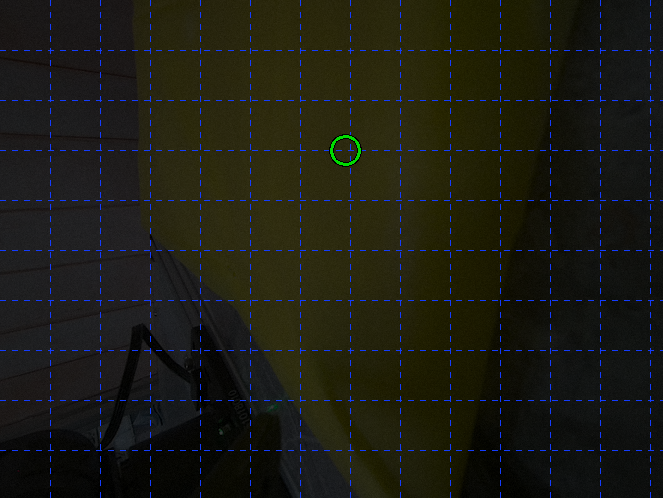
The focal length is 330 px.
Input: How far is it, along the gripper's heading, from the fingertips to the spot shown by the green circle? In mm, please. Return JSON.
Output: {"answer_mm": 12}
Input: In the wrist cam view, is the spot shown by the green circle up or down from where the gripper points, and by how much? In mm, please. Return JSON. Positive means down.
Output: {"down_mm": -71}
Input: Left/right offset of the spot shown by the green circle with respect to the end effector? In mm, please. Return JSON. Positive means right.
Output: {"right_mm": -6}
